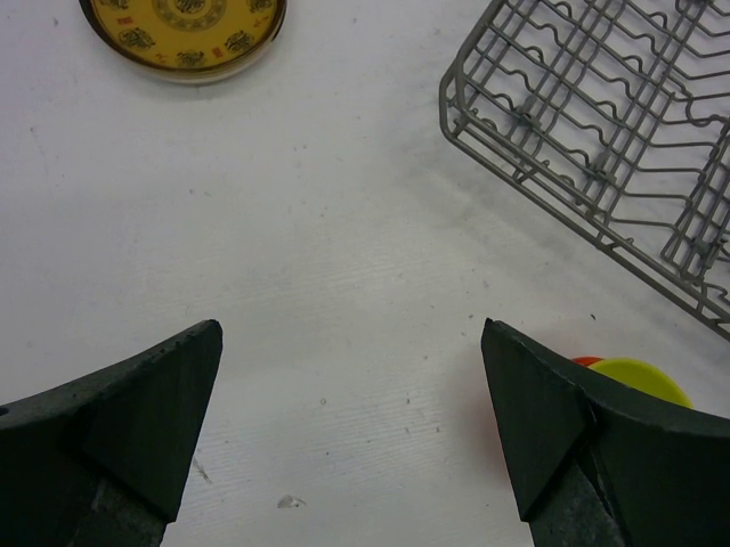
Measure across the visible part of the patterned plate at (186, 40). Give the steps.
True size ≈ 11.8 cm
Edges: (105, 41), (272, 41)
Size in the image = 272 − 105 = 167 px
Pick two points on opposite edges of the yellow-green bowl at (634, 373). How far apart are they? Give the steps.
True size ≈ 5.5 cm
Edges: (603, 360), (686, 394)
Size in the image = √((686 − 603)² + (394 − 360)²) = 90 px
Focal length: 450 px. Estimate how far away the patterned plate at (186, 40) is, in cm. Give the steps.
Distance = focal length × true size / size in the image = 450 × 11.8 / 167 = 31.8 cm
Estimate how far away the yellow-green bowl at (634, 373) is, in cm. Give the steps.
Distance = focal length × true size / size in the image = 450 × 5.5 / 90 = 27.5 cm
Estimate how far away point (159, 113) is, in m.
0.344
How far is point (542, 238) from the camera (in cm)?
38.0
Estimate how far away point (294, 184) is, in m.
0.353
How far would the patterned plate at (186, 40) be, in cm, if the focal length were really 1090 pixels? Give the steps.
Distance = focal length × true size / size in the image = 1090 × 11.8 / 167 = 77.0 cm
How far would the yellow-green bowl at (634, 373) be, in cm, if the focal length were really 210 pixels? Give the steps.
Distance = focal length × true size / size in the image = 210 × 5.5 / 90 = 12.8 cm
